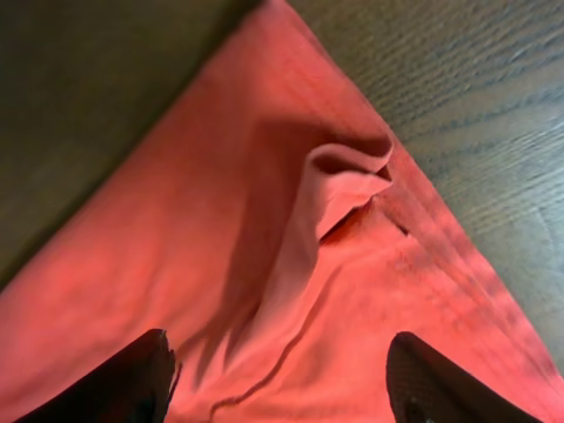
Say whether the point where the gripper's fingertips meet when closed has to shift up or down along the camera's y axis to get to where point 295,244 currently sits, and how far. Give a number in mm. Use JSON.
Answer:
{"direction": "up", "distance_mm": 22}

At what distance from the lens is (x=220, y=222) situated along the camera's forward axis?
0.165 meters

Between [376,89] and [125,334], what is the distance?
174mm

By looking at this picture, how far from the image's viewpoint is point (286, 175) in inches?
5.93

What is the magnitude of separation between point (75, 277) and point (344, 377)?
14.4 centimetres

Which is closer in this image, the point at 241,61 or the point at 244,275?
the point at 241,61

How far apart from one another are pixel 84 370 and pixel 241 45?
0.665 ft

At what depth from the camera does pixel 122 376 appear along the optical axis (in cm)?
6.8

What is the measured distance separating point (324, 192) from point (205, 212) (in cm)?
5.7

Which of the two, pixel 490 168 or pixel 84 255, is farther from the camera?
pixel 84 255

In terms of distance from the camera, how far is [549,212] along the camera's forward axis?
0.137 meters

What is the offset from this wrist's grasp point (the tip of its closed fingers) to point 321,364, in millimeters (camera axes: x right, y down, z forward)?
(20, 39, 88)

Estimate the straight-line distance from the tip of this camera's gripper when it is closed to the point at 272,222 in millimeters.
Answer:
72

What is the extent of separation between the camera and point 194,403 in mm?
211

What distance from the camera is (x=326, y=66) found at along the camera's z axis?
5.18 inches

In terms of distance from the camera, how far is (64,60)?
150 mm

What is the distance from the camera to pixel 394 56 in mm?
127

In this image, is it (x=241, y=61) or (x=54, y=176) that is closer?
(x=241, y=61)

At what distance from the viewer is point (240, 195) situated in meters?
0.158

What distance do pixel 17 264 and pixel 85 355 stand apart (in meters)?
0.063

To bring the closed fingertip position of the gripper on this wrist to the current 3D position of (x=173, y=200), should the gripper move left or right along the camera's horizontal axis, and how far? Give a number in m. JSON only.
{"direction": "left", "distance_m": 0.046}

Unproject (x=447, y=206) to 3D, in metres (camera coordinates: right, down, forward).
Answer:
(0.062, -0.002, 0.143)

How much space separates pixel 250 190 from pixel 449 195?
7.6cm

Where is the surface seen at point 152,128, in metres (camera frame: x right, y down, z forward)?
(-0.053, -0.034, 0.154)

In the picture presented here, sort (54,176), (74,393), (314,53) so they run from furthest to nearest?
1. (54,176)
2. (314,53)
3. (74,393)

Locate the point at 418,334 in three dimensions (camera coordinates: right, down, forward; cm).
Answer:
(5.9, 5.3, 16.6)

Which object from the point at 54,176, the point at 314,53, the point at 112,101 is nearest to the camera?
the point at 314,53
